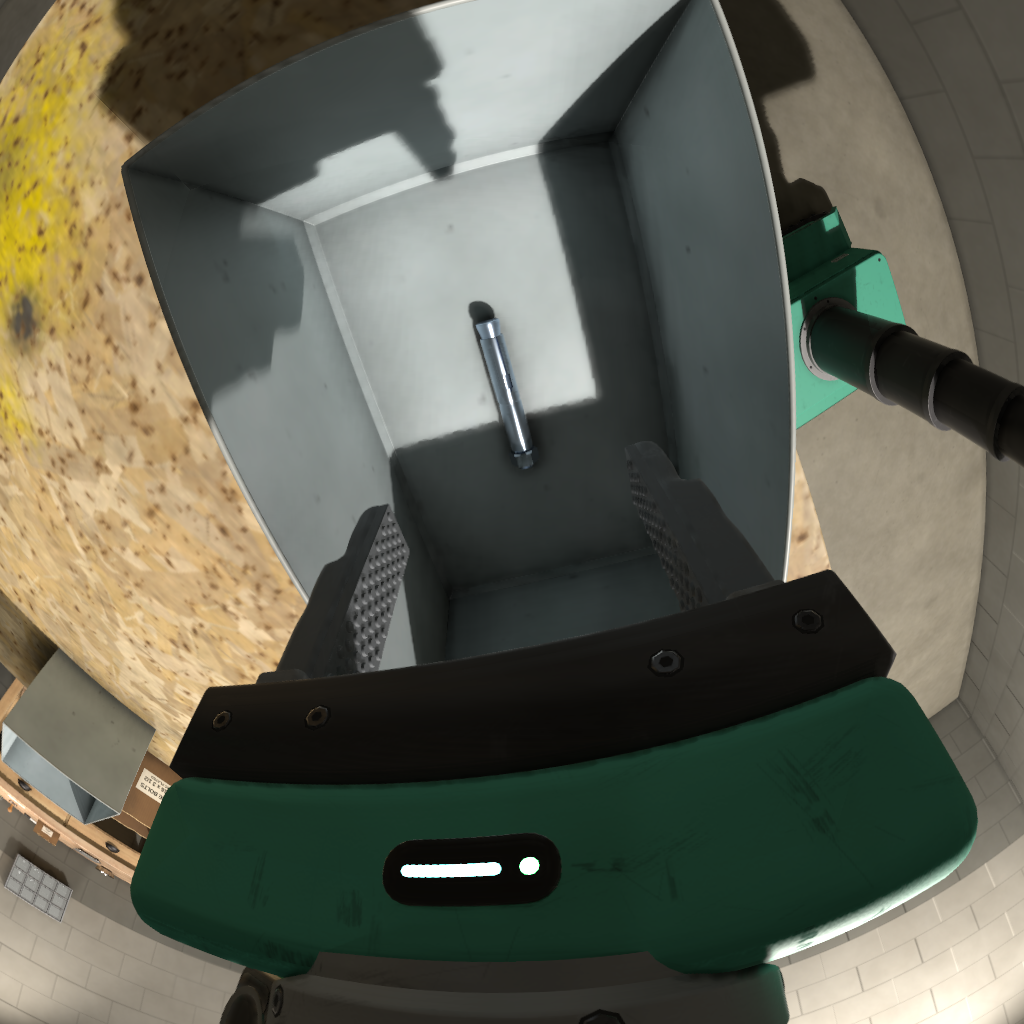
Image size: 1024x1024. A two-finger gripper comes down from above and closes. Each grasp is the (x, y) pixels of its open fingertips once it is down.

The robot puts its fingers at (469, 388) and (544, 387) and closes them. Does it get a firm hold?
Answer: Yes

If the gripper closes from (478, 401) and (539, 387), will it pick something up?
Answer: Yes

